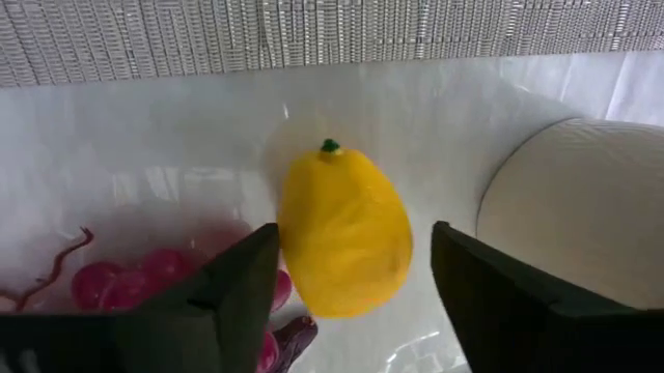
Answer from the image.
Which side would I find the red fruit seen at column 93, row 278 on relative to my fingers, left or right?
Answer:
For the red fruit seen at column 93, row 278, it's left.
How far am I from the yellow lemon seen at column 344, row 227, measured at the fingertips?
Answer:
Estimated at 11 mm.
